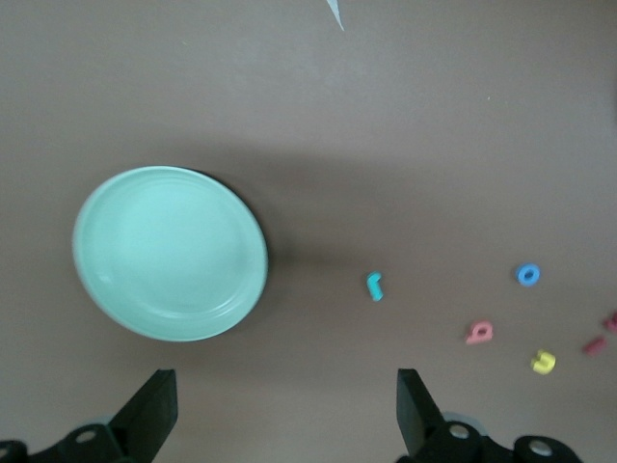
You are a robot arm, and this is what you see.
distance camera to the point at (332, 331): 454 millimeters.
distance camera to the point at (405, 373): 141 millimeters.
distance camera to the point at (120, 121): 372 millimeters.
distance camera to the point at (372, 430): 506 millimeters.
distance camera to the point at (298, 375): 474 millimeters.
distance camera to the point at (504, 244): 422 millimeters.
